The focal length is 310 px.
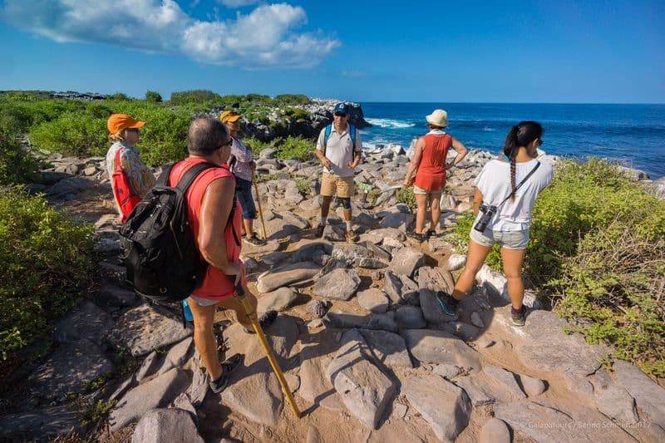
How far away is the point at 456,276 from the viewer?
433 cm

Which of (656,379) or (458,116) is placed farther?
(458,116)

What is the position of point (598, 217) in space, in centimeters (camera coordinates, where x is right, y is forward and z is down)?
(338, 388, -5)

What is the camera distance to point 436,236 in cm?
547

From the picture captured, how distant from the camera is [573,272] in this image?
3.60m

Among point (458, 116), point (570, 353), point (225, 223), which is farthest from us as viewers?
point (458, 116)

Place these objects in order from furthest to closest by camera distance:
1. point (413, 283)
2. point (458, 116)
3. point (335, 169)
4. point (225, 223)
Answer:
point (458, 116)
point (335, 169)
point (413, 283)
point (225, 223)

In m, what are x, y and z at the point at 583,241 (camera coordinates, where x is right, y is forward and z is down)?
(3.05, 3.73, 0.24)

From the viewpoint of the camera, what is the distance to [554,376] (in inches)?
119

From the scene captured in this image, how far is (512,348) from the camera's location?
3.34 metres

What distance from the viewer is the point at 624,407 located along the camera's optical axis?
8.59 feet

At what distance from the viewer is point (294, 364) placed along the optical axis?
3057 millimetres

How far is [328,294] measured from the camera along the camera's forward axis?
3.94m

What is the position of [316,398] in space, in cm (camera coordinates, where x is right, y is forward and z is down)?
(-14, 273, 158)

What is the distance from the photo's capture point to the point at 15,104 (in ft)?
61.7

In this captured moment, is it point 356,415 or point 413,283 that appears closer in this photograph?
point 356,415

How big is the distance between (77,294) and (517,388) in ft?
15.4

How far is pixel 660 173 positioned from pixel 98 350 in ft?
82.5

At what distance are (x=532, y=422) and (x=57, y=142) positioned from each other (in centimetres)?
1471

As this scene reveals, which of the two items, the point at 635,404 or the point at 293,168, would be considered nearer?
the point at 635,404

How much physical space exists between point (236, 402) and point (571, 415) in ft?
9.38

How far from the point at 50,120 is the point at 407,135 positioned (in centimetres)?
3070

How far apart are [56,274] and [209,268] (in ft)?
8.46
